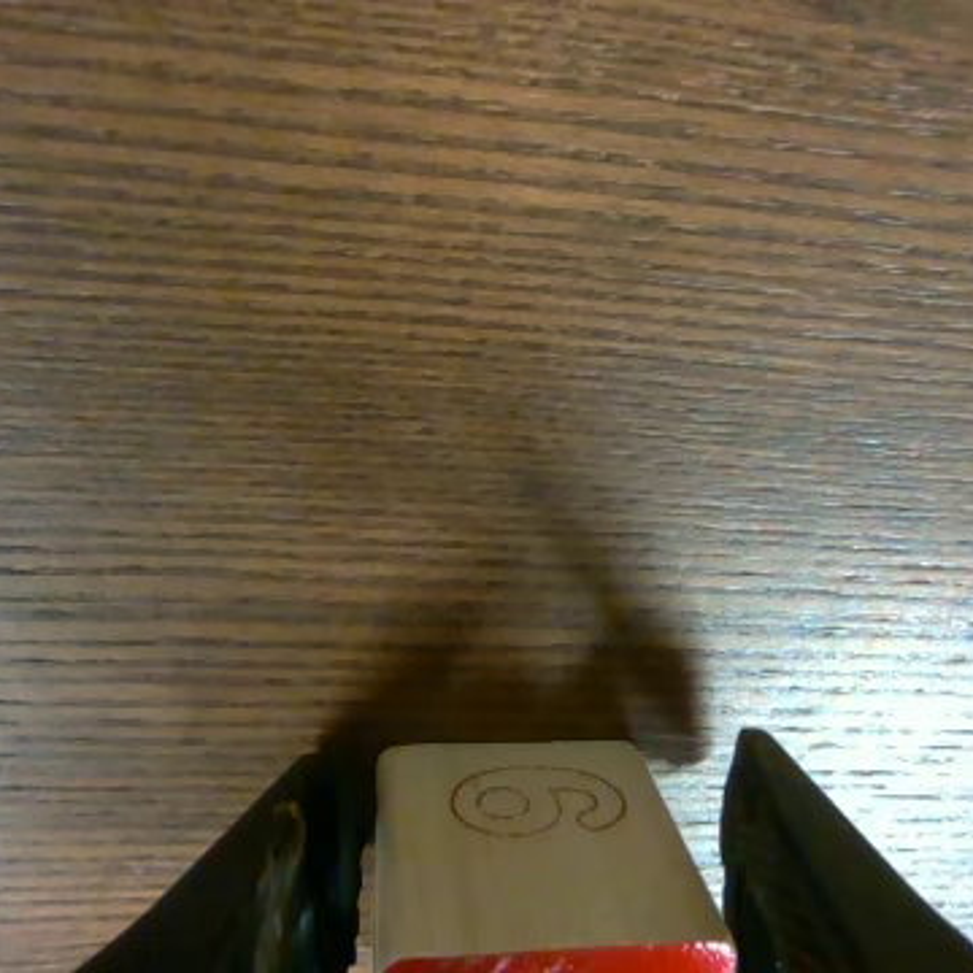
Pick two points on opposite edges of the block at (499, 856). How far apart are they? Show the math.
Actual size ≈ 2.9 cm
Endpoints: (377, 856), (687, 856)
Size in the image = 687 - 377 = 310 px
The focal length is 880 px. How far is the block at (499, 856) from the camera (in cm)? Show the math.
Depth = focal length · actual size / size in the image = 880 · 2.9 / 310 = 8.2 cm
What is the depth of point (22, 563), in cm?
8.7
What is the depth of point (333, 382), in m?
0.09
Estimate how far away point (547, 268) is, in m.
0.09
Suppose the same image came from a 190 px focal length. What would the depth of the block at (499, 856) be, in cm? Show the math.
Depth = focal length · actual size / size in the image = 190 · 2.9 / 310 = 1.8 cm
